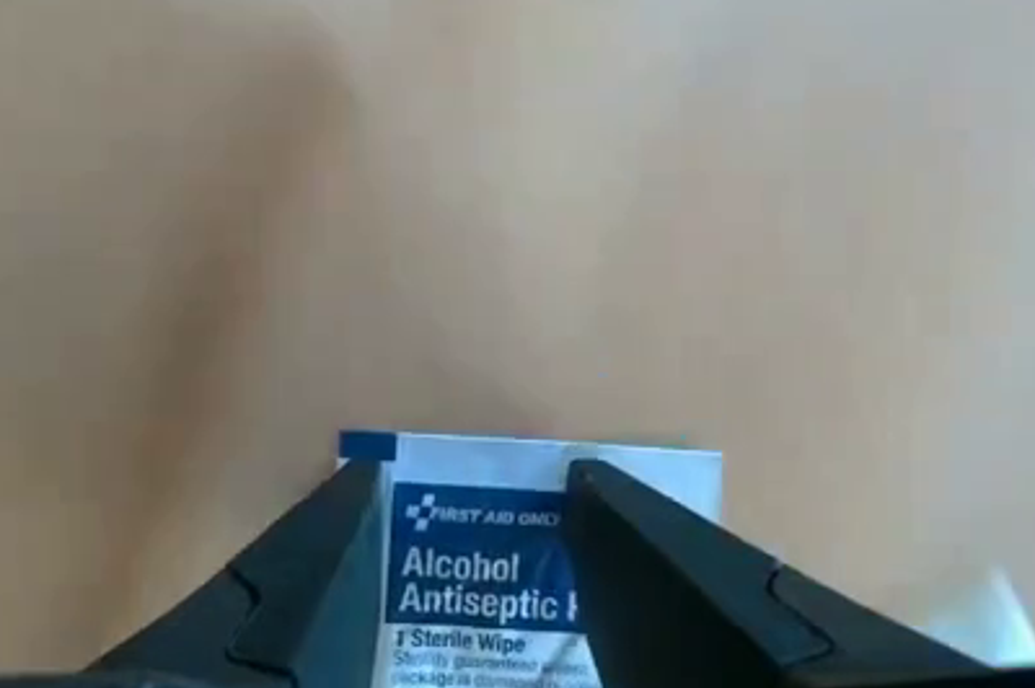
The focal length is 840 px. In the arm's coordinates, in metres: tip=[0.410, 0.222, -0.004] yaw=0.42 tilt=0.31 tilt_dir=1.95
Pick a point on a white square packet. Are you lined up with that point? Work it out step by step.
White square packet: at (482, 593)
Spot straight below the gripper: (488, 490)
Offset right in the image: about -0.001 m
Offset up in the image: about -0.012 m
Image right, in the arm's axes = (cos(yaw), sin(yaw)) = (cos(0.42), sin(0.42)) = (0.913, 0.408)
Image up, in the arm's axes = (-sin(yaw), cos(yaw)) = (-0.408, 0.913)
Move = offset right * image right + offset up * image up = -0.001 * (0.913, 0.408) + (-0.012) * (-0.408, 0.913) = (0.004, -0.011) m
Target = tip + move = (0.410, 0.222) + (0.004, -0.011) = (0.414, 0.211) m
Distance to move = sqrt(0.004^2 + (-0.011)^2) = 0.012 m
Lined up (within 0.02 m)? 0.012 < 0.02, so yes
